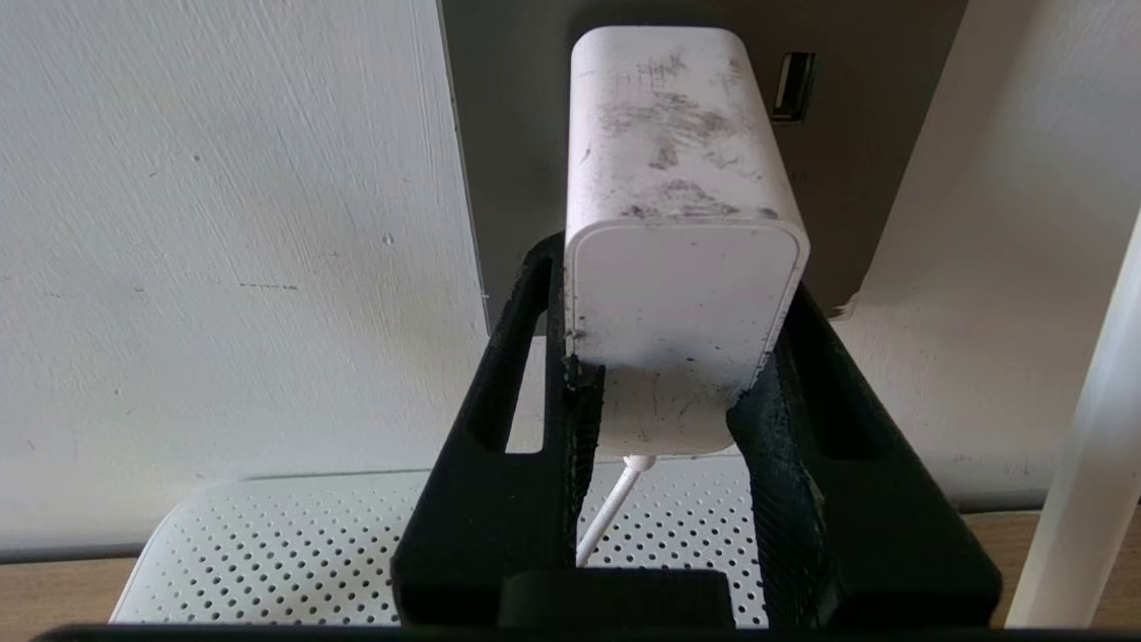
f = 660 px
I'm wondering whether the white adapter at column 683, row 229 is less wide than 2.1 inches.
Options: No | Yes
Yes
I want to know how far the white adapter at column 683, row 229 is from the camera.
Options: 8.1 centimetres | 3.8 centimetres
8.1 centimetres
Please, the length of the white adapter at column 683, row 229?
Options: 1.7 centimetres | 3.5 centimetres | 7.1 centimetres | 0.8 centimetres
7.1 centimetres
